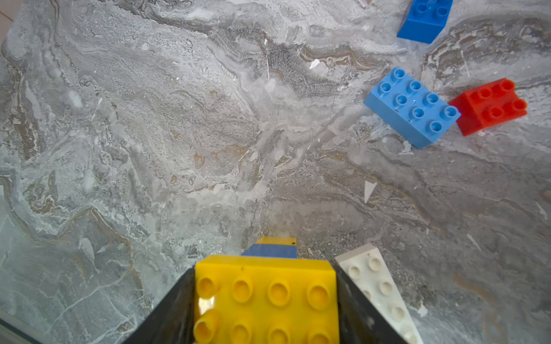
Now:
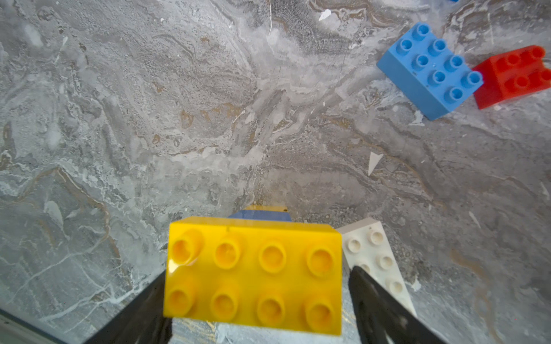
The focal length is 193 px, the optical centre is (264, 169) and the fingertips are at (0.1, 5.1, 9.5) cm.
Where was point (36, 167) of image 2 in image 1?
[73, 208]
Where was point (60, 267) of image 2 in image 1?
[91, 299]
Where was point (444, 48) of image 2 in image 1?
[420, 87]
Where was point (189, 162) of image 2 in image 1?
[202, 198]
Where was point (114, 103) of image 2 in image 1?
[139, 150]
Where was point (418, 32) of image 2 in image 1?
[395, 76]
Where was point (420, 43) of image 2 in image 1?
[398, 84]
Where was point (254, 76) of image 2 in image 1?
[256, 120]
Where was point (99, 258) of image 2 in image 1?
[124, 290]
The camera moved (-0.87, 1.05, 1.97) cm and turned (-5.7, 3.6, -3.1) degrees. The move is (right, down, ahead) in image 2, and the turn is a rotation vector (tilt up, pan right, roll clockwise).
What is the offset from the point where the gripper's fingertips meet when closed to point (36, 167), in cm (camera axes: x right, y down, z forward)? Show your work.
Same point in image 1: (73, 208)
Lens distortion: small
Without the rotation = (73, 208) rotated by (5.7, -3.6, 3.1) degrees = (49, 179)
Disparity in x = 49 - 36 = 13 px
Pixels from centre = 49 - 264 = -215 px
Depth = (focal length × move right - pixels from centre × move ahead) / disparity = (193 × (-0.87) - (-215) × 1.97) / 13 = (-167.91 - (-423.55)) / 13 = 255.64 / 13 = 19.7 cm
Right of the camera = (x - centre x) × depth / focal length = (36 - 264) × 19.7 / 193 = -23.3 cm
Down from the camera = (y - centre y) × depth / focal length = (167 - 169) × 19.7 / 193 = -0.2 cm
From the fingertips = (right, down, depth) - fingertips = (-23.3, -0.2, 19.7) - (0.1, 5.1, 9.5) = (-23.4, -5.3, 10.2) cm
If I closed now, would that point be between the fingertips? no
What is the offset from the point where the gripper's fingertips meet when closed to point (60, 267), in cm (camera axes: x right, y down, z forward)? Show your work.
Same point in image 1: (91, 299)
Lens distortion: small, but non-square pixels can throw off triangulation
Depth by eye ≈ 17.8 cm
Right of the camera ≈ -18.9 cm
Down from the camera ≈ 8.5 cm
From the fingertips = (right, down, depth) - fingertips = (-18.9, 8.5, 17.8) - (0.1, 5.1, 9.5) = (-19.0, 3.4, 8.3) cm
If I closed now, would that point be between the fingertips? no
